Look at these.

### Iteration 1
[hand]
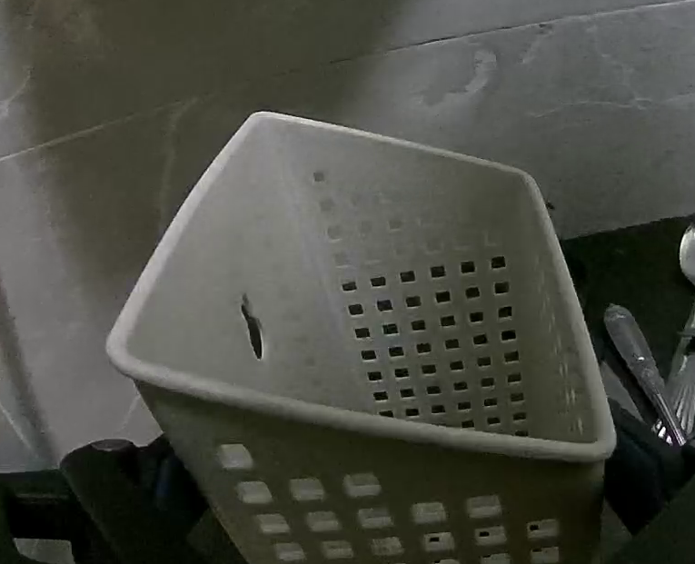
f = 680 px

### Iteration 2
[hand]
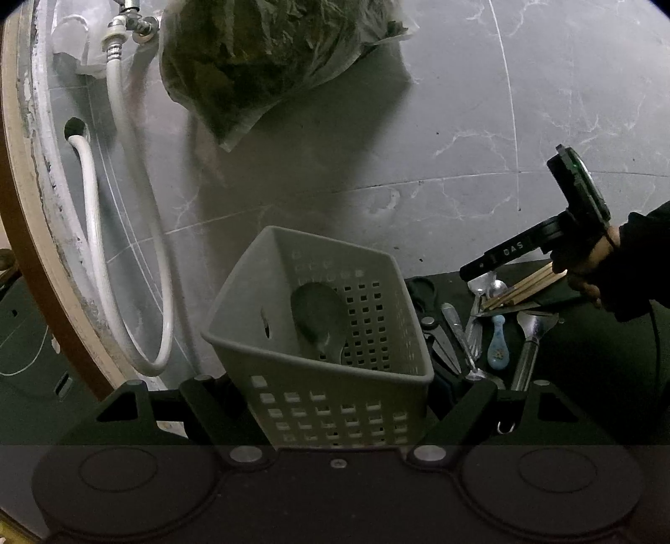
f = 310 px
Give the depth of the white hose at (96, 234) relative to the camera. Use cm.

25.6 cm

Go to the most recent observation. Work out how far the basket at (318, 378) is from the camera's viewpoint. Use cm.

10.4 cm

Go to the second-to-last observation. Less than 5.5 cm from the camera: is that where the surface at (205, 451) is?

No

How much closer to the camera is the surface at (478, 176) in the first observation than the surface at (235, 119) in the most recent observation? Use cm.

5.8 cm

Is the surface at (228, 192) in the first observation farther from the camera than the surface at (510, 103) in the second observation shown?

No

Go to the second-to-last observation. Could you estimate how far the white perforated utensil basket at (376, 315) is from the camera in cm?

20.8 cm

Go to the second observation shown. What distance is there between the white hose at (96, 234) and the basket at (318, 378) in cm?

30.2 cm

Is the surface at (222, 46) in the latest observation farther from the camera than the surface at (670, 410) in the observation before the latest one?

No

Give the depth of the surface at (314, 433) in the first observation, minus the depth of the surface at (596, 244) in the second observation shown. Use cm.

-11.0 cm

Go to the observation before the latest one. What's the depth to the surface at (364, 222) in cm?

20.1 cm

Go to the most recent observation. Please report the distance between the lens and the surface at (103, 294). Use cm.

25.8 cm

